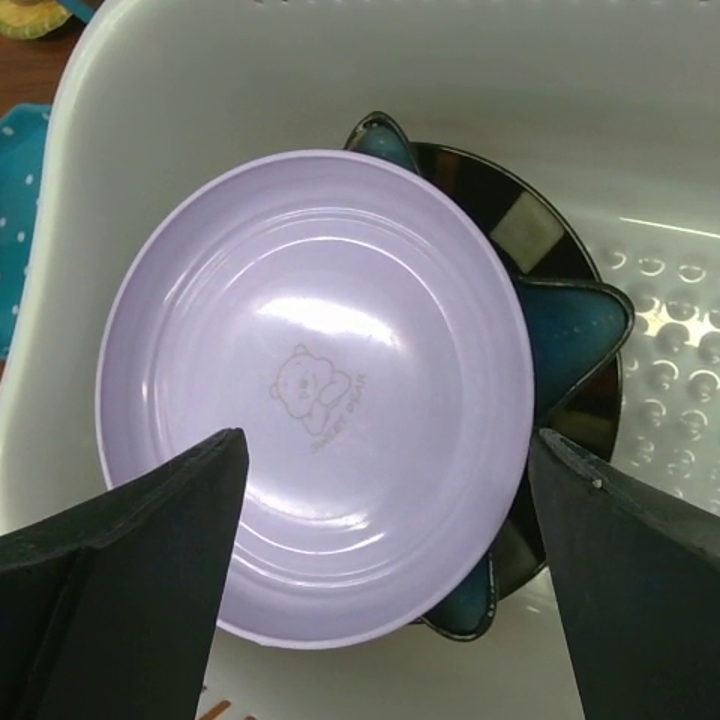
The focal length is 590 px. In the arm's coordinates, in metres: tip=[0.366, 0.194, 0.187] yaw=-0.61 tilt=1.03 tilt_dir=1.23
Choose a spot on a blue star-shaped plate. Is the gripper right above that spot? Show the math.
Blue star-shaped plate: pixel (579, 318)
Going straight down, the gripper lands at: (472, 436)
Gap right in the picture: about 0.038 m
Gap up in the picture: about 0.043 m
Picture right, in the arm's axes = (cos(yaw), sin(yaw)) = (cos(-0.61), sin(-0.61)) = (0.820, -0.573)
Picture up, in the arm's axes = (-sin(yaw), cos(yaw)) = (0.573, 0.820)
Move = gap right * picture right + gap up * picture up = 0.038 * (0.820, -0.573) + 0.043 * (0.573, 0.820) = (0.056, 0.013) m
Target = tip + move = (0.366, 0.194) + (0.056, 0.013) = (0.422, 0.207) m
Length of the move = sqrt(0.056^2 + 0.013^2) = 0.057 m
Lined up (within 0.02 m)? 0.057 >= 0.02, so no
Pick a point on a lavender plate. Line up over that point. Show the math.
Lavender plate: pixel (320, 306)
Going straight down, the gripper lands at: (472, 436)
Gap right in the picture: about -0.068 m
Gap up in the picture: about 0.055 m
Picture right, in the arm's axes = (cos(yaw), sin(yaw)) = (cos(-0.61), sin(-0.61)) = (0.820, -0.573)
Picture up, in the arm's axes = (-sin(yaw), cos(yaw)) = (0.573, 0.820)
Move = gap right * picture right + gap up * picture up = -0.068 * (0.820, -0.573) + 0.055 * (0.573, 0.820) = (-0.024, 0.084) m
Target = tip + move = (0.366, 0.194) + (-0.024, 0.084) = (0.342, 0.278) m
Length of the move = sqrt((-0.024)^2 + 0.084^2) = 0.087 m
Lined up already (within 0.02 m)? 0.087 >= 0.02, so no
